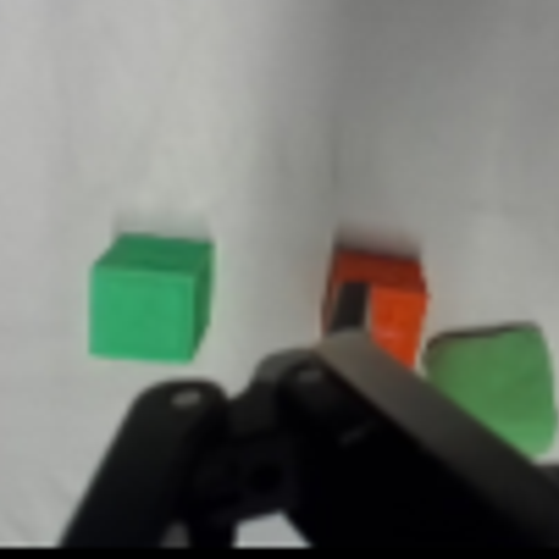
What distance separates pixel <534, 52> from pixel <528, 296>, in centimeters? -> Around 15.9 cm.
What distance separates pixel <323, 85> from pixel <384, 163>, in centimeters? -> Around 5.9 cm.
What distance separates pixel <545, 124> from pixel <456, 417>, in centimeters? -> Around 34.2 cm.
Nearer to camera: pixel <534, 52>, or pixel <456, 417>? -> Pixel <456, 417>.
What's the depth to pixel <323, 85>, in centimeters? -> Around 38.9 cm.
